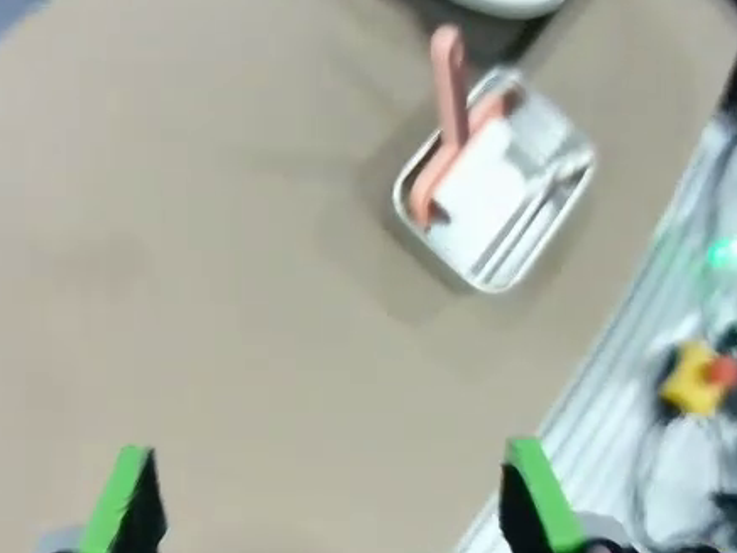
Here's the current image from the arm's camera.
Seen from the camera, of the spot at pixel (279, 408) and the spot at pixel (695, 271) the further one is the spot at pixel (695, 271).
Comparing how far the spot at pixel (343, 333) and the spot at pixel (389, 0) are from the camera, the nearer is the spot at pixel (343, 333).
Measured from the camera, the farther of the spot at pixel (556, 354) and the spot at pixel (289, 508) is the spot at pixel (556, 354).
